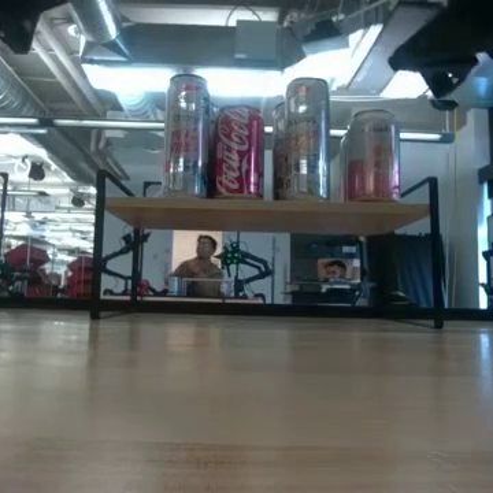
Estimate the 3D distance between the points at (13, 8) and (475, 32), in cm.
36.8
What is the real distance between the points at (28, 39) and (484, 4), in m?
0.403
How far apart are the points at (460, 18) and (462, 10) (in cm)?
0.6
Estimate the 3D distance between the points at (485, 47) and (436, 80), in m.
0.103
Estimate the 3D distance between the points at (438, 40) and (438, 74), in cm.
11.7
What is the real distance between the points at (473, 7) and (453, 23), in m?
0.019
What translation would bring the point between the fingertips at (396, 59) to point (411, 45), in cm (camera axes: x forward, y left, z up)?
-0.8, -0.9, 0.7
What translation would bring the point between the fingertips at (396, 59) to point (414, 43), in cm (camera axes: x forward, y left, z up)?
-0.8, -1.0, 0.9
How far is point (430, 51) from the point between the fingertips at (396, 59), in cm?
2.4
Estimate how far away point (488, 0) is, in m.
0.323
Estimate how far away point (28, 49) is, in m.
0.441
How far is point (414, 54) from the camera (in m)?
0.340
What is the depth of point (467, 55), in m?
0.361
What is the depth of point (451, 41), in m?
0.334
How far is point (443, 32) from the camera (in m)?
0.335
